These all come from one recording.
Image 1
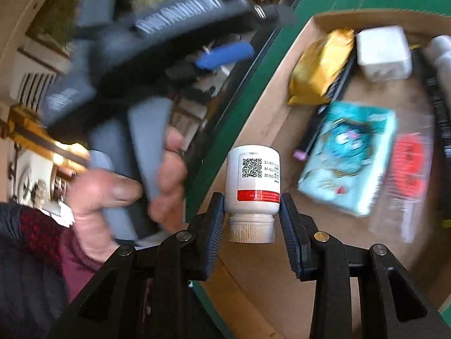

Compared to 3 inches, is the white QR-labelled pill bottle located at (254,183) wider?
Nope.

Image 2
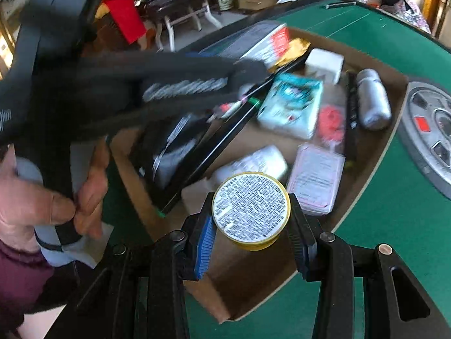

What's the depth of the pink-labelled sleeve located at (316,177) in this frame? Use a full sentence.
The pink-labelled sleeve located at (316,177) lies at roughly 5.1 inches from the camera.

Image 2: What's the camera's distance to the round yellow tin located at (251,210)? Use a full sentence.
The distance between the camera and the round yellow tin located at (251,210) comes out to 3.8 inches.

